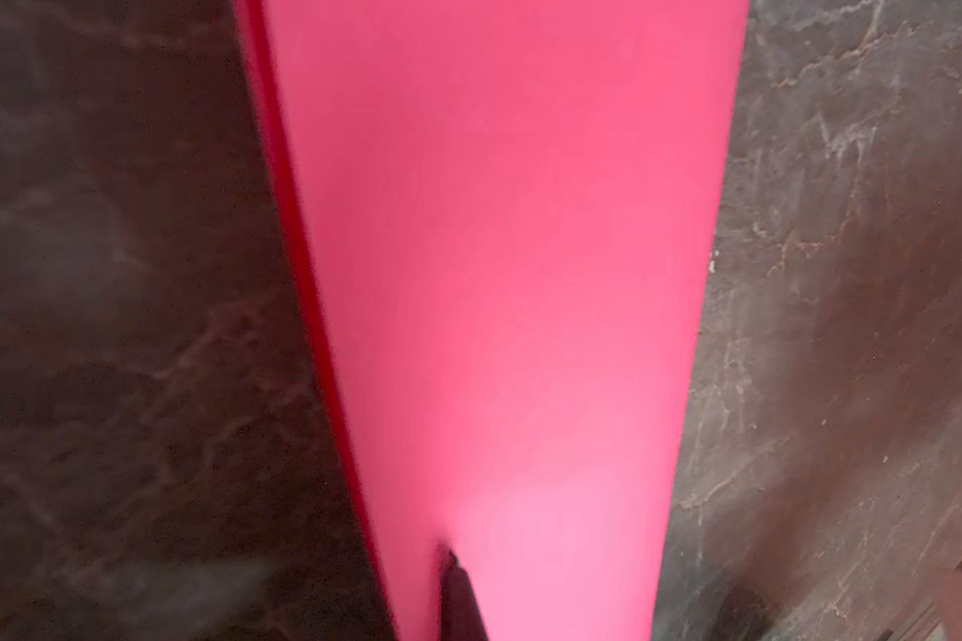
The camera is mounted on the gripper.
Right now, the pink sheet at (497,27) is 9 cm from the gripper tips.
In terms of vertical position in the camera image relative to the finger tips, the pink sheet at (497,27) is further up.
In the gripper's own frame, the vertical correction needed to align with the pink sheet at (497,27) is 9 cm up.
